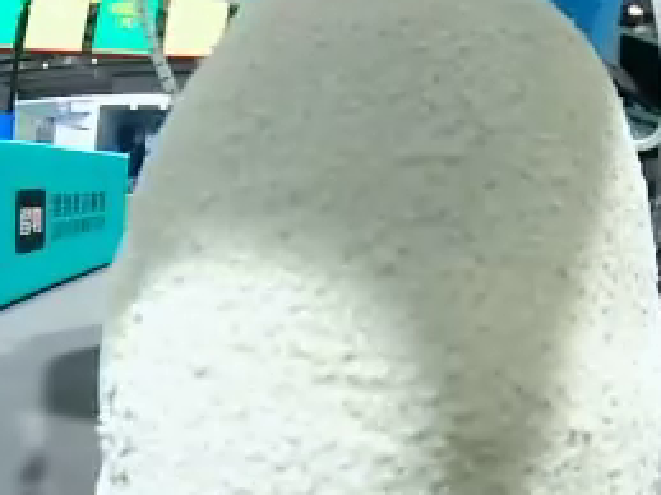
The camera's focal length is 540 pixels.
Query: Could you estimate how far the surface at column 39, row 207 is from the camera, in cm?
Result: 45 cm
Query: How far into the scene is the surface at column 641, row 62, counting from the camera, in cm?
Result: 237 cm
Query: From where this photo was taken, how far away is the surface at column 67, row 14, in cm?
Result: 518 cm
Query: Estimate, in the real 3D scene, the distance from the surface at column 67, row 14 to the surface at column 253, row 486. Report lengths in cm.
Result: 651 cm
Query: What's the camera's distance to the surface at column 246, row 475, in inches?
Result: 2 in
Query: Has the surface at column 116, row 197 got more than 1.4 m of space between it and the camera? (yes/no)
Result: No
